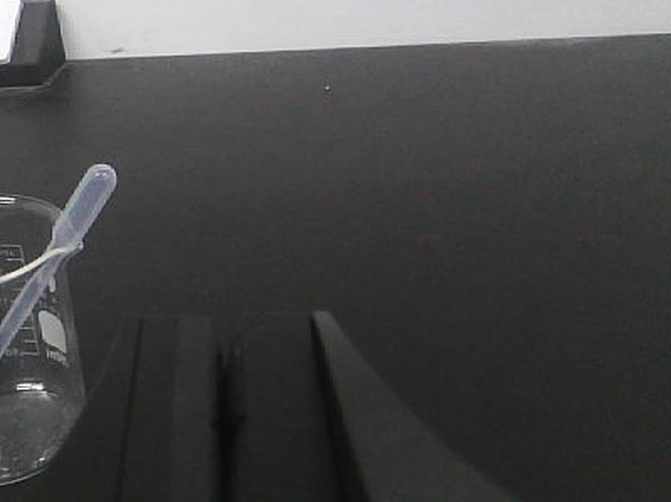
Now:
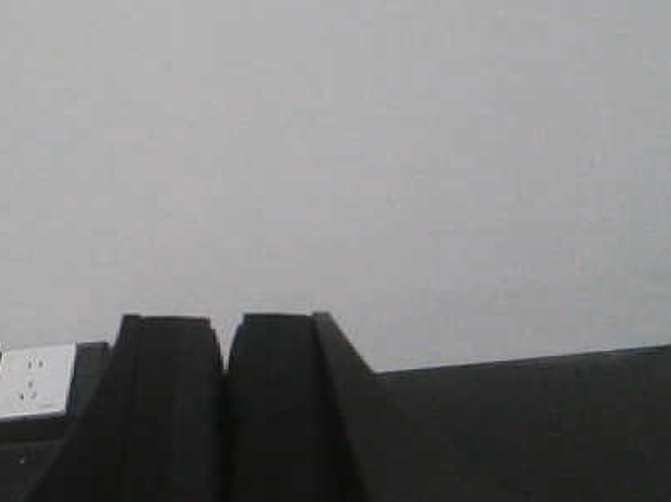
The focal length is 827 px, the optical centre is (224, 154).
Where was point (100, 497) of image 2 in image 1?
on the gripper
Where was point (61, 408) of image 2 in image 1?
[5, 56]
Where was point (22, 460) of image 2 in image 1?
out of view
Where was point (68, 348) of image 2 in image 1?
[12, 1]
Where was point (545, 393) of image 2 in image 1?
[504, 70]
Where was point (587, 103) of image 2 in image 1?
out of view
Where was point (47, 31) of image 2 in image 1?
out of view
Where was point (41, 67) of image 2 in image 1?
out of view
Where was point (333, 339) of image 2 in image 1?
on the gripper
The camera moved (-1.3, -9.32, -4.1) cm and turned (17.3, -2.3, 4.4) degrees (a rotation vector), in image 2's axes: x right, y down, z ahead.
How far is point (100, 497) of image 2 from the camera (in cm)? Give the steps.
Match in image 1: it moves with the camera, so can't triangulate
Estimated depth ≈ 8.2 cm
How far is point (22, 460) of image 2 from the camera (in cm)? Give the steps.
Match in image 1: out of view, so can't triangulate
Estimated depth ≈ 80.0 cm
